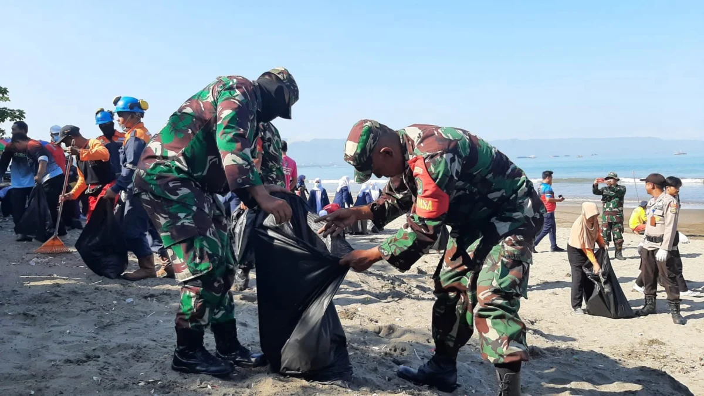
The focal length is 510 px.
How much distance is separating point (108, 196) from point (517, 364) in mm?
4500

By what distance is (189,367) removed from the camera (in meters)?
2.88

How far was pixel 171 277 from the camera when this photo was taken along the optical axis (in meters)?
5.75

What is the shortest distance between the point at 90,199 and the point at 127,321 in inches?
99.4

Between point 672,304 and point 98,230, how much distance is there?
6.69 m

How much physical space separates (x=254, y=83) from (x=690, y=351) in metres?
4.94

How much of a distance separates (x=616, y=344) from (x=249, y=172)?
174 inches

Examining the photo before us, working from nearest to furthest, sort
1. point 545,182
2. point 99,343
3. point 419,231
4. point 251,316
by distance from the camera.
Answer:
point 419,231, point 99,343, point 251,316, point 545,182

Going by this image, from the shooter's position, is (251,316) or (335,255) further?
(251,316)

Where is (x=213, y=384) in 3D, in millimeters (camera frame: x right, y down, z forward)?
(-757, 1018, 2807)

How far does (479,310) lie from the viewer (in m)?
2.91

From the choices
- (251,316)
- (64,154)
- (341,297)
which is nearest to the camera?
(251,316)

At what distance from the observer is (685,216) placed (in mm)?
18609

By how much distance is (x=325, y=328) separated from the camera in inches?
113

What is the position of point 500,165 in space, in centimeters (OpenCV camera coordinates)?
(86, -19, 296)

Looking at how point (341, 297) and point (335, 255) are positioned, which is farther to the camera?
point (341, 297)

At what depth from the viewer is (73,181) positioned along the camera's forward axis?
9539 millimetres

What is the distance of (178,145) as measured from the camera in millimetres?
2826

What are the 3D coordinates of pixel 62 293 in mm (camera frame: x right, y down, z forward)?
(-2753, 904, 4891)

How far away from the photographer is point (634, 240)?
41.9ft

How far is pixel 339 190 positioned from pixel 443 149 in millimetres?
12320

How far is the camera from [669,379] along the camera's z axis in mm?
3951

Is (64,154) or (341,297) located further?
(64,154)
